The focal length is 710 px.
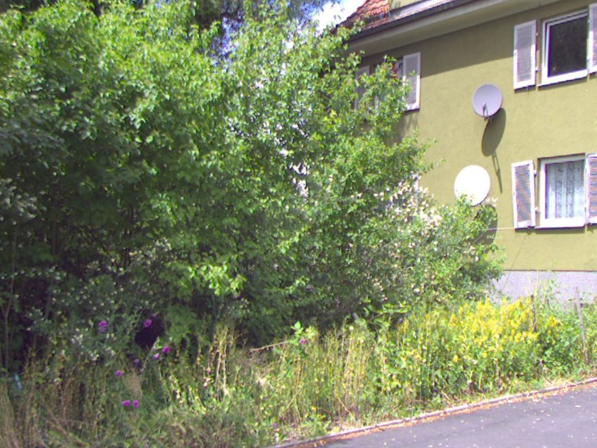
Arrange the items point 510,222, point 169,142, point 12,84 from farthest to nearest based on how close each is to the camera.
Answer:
1. point 510,222
2. point 169,142
3. point 12,84

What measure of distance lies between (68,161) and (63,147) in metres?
0.87

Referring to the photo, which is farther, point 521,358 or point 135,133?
point 521,358

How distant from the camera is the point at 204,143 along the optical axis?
263 inches

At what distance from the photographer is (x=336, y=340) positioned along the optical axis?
7751 mm

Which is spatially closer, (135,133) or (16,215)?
(16,215)

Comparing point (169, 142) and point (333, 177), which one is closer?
point (169, 142)

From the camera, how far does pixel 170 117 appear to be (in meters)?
6.67

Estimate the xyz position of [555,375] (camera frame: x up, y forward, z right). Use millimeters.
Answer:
(-1807, 8875, 3172)

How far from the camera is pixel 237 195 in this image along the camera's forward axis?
6.99m

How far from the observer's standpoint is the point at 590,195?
1367 centimetres

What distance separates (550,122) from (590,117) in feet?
2.58

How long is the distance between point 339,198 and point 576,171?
7057 millimetres

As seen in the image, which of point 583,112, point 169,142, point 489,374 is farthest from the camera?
point 583,112

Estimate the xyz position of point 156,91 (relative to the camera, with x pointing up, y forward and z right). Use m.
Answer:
(1.04, 5.86, -1.18)

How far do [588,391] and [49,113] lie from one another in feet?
21.5

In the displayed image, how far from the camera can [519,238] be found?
1473 cm

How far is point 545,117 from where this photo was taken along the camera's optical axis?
47.6ft

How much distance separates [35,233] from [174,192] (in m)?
1.40

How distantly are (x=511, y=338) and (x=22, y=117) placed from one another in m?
6.26

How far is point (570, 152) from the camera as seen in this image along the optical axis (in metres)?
14.2

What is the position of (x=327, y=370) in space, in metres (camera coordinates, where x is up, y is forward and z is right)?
(-1.32, 6.60, 0.26)

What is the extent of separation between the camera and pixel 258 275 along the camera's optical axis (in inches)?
287
